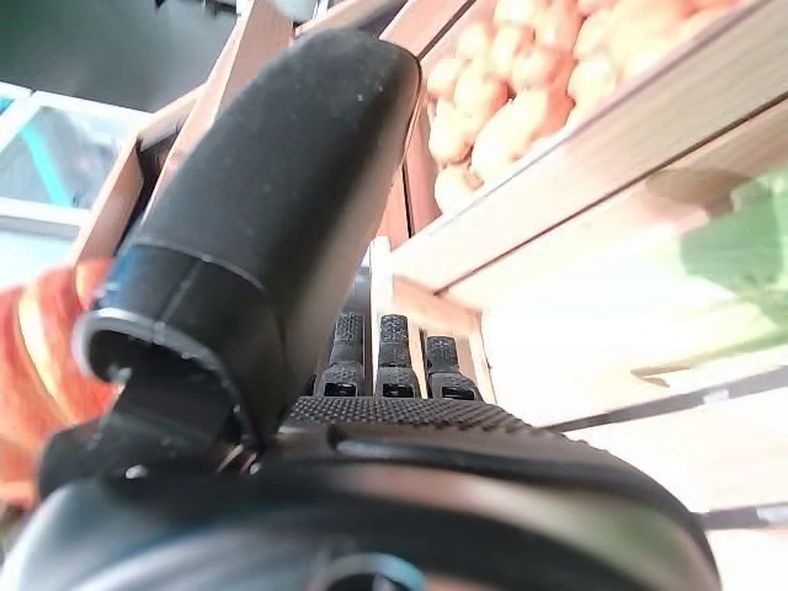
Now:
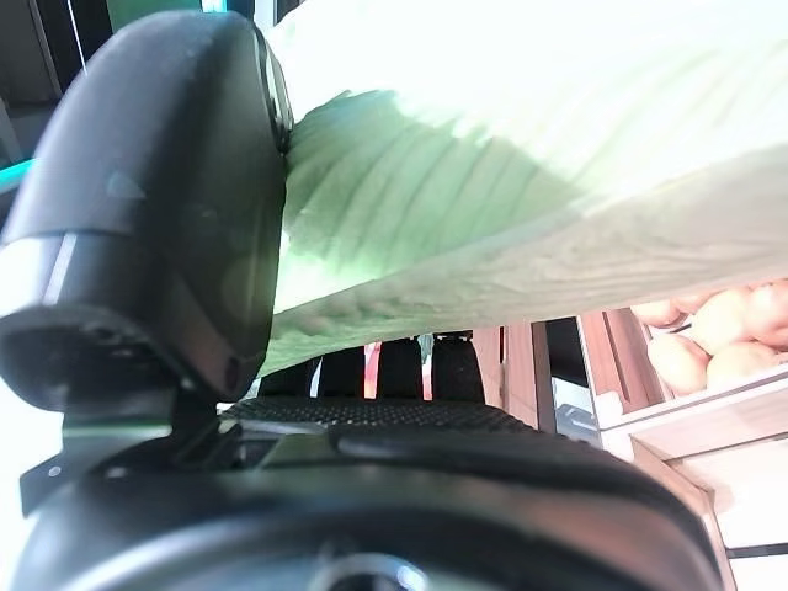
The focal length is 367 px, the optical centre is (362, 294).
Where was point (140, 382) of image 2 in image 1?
on the gripper
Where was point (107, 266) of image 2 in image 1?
moved
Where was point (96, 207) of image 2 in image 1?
moved
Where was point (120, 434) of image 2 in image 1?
moved
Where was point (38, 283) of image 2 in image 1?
moved
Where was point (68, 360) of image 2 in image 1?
on the gripper
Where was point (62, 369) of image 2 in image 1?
on the gripper
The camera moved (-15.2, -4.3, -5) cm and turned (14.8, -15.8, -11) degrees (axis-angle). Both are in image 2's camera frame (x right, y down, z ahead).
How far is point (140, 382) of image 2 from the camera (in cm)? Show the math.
Same point in image 1: it moves with the camera, so can't triangulate
Depth by eye ≈ 5.3 cm
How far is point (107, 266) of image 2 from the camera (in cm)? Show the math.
Same point in image 1: it moved, so can't triangulate
Depth by eye ≈ 4.6 cm
